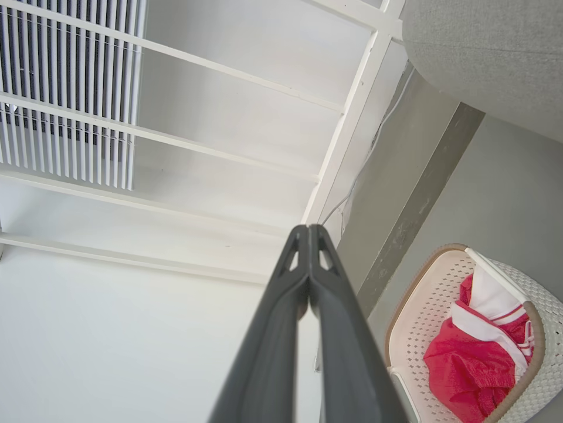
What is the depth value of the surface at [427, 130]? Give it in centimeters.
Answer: It's about 61.6 centimeters away.
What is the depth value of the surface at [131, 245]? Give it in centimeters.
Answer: It's about 89.8 centimeters away.
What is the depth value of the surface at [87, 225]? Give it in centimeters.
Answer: It's about 87.5 centimeters away.
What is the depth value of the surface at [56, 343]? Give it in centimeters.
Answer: It's about 79.0 centimeters away.
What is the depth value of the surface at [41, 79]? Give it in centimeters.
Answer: It's about 64.5 centimeters away.
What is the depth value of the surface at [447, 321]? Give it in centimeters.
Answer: It's about 46.3 centimeters away.
